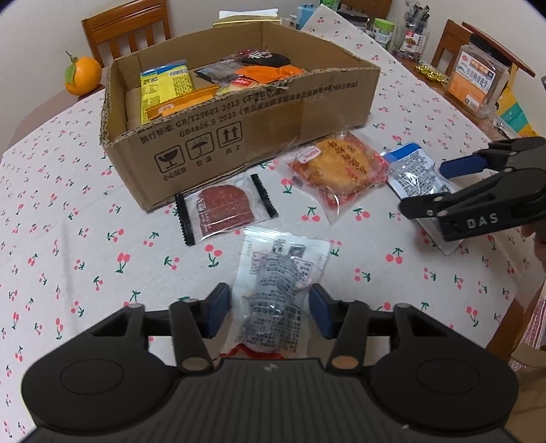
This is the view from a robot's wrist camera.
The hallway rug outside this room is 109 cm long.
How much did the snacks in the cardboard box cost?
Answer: I can't tell what they cost from the photo.
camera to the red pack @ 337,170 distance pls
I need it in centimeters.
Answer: 19.4 cm
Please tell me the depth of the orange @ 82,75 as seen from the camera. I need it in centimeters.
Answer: 30.1 cm
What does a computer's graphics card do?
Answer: It processes and renders the images that are shown on the screen.
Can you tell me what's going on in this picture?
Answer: Black robotic grippers are working at a table with a floral cloth, where several packaged items lie around an open cardboard box holding more packets.
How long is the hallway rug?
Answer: 109 cm
